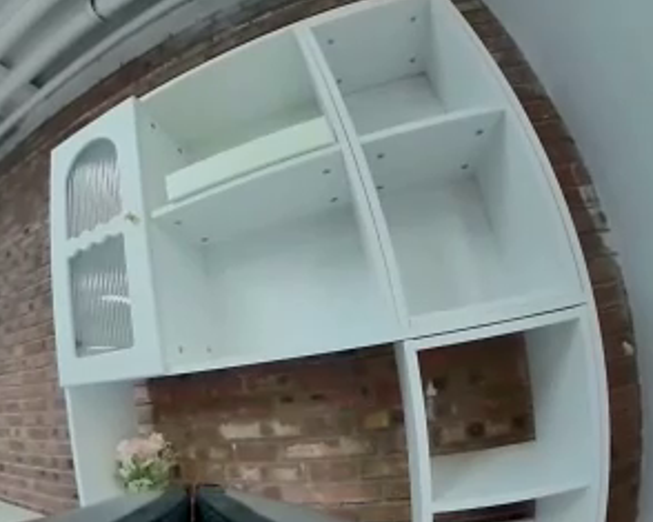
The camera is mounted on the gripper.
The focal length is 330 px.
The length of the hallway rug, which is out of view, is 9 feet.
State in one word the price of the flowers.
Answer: Unknown
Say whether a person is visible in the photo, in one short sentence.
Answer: No, there is no person in view.
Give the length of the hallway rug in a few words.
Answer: 9 feet
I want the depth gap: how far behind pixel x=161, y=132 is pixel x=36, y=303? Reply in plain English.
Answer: Something like 21.0 cm.
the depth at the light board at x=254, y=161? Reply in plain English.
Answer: Roughly 61.7 cm from the viewpoint.
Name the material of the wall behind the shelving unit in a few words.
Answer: Reddish-brown brick
